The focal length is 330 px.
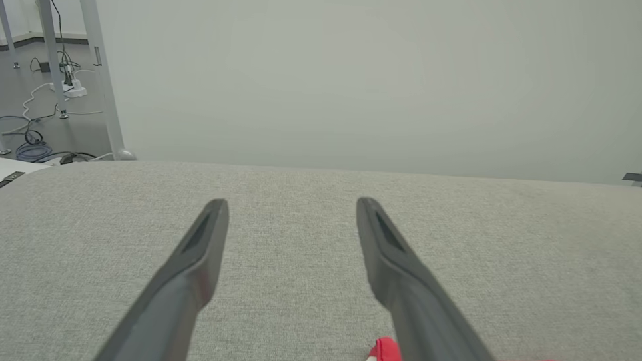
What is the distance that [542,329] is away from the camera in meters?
0.271

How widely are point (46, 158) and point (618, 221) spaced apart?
4.775ft

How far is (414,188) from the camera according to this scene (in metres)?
0.446

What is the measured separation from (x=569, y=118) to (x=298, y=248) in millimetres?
691

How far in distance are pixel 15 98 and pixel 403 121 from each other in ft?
6.302

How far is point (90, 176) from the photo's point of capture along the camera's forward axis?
380mm

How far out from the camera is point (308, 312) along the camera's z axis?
9.81 inches

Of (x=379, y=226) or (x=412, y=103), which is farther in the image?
(x=412, y=103)

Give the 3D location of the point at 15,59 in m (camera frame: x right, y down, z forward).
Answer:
(-2.094, -0.842, 1.939)

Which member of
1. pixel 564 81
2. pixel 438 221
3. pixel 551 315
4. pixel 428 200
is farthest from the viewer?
pixel 564 81

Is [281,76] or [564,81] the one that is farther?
[564,81]

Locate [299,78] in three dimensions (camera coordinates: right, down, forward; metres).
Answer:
(-0.042, -0.193, 0.617)

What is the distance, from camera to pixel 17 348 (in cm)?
18.8

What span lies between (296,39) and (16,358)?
0.564 meters

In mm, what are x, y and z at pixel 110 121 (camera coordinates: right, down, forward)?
(-439, -125, 625)

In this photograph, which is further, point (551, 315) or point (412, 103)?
point (412, 103)

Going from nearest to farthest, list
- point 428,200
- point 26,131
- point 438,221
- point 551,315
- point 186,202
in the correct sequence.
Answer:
point 551,315 < point 186,202 < point 438,221 < point 428,200 < point 26,131

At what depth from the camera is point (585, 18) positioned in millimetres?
607

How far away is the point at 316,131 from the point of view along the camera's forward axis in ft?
2.226

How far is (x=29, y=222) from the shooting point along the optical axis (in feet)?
0.954

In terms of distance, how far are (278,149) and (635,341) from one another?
0.576 meters

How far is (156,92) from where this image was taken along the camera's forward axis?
0.603 m

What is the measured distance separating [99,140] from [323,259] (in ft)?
4.224
